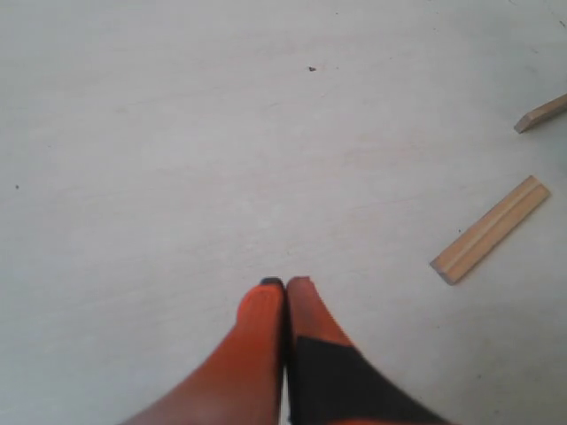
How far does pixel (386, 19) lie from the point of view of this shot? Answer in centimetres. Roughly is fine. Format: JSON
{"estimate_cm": 40}
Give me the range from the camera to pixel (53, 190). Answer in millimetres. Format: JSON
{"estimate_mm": 274}
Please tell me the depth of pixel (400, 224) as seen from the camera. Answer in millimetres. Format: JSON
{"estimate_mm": 293}
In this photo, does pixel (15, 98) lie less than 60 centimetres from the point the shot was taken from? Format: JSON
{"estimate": true}
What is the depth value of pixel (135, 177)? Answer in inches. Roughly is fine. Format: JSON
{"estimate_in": 11}
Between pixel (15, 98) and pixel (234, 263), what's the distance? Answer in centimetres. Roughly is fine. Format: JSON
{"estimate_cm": 19}
